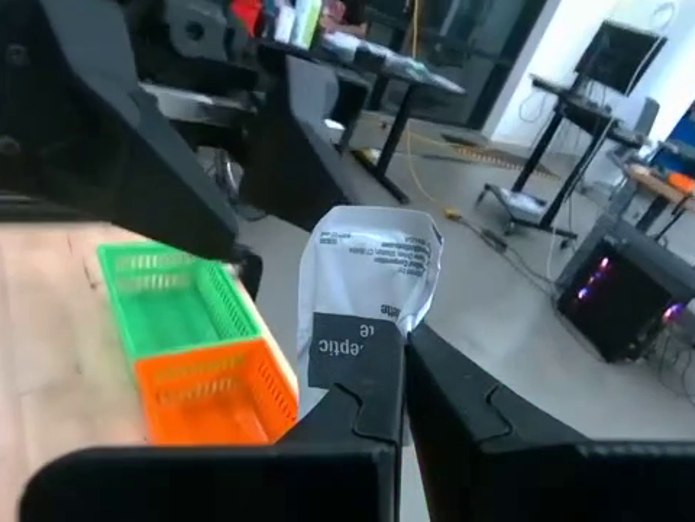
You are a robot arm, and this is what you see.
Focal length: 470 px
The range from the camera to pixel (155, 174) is 11.7 centimetres.
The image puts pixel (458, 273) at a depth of 266.0 centimetres.
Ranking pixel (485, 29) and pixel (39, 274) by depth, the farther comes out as pixel (485, 29).
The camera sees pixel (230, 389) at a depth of 43.7 centimetres.
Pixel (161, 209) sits 11.9 centimetres from the camera.
